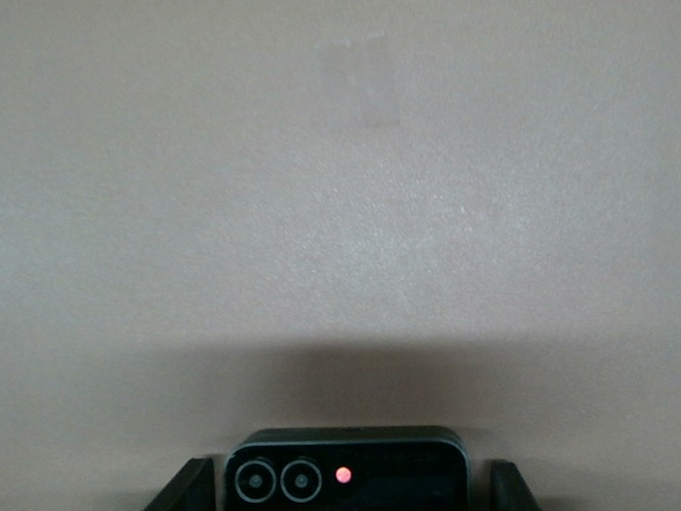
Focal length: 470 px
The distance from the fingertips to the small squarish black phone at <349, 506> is 0.030 meters.
